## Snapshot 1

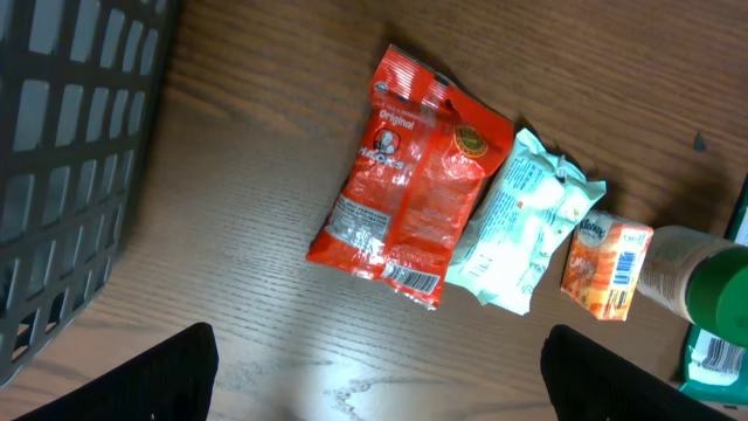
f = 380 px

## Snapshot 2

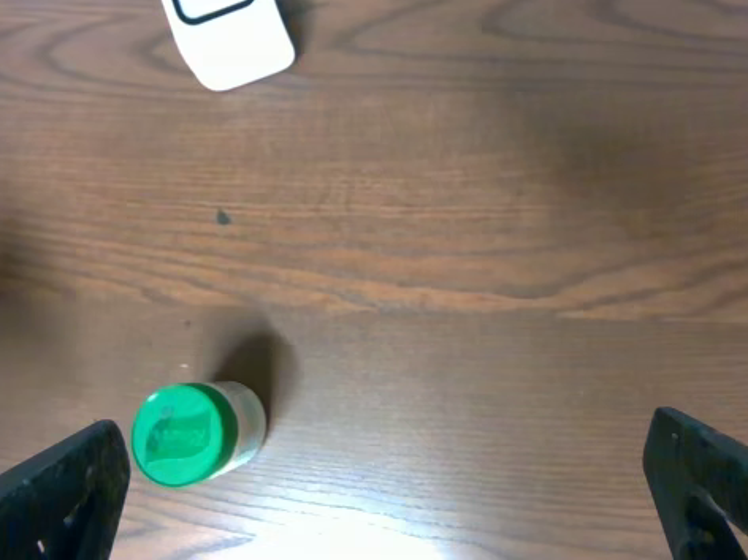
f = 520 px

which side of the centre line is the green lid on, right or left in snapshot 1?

Right.

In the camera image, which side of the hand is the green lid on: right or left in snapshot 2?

Left.

